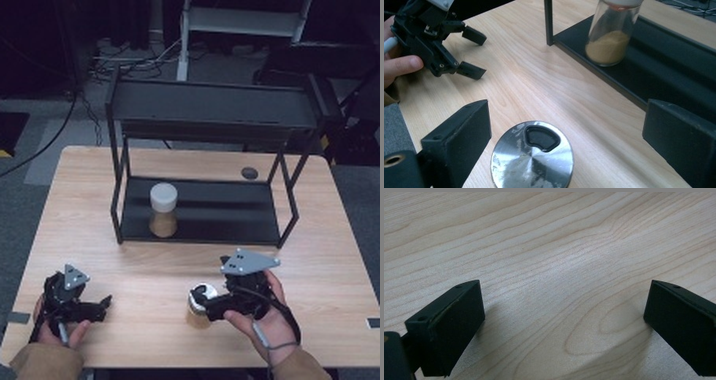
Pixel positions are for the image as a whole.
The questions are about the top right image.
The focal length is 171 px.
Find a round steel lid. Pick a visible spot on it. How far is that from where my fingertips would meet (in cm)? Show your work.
Where the fingertips would meet: at (563, 104), depth ≈ 11.2 cm
Round steel lid: at (531, 155), depth ≈ 10.4 cm
Ahead = object depth - fingertip depth = 10.4 - 11.2 = -0.8 cm
Right of the fingertips ≈ -2.0 cm
Down from the fingertips ≈ 3.1 cm
Distance = √(ahead² + right² + down²) = √((-0.8)² + (-2.0)² + 3.1²) = 3.8 cm
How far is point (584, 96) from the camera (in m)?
0.25
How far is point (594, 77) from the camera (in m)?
0.28
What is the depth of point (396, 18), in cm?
22.2
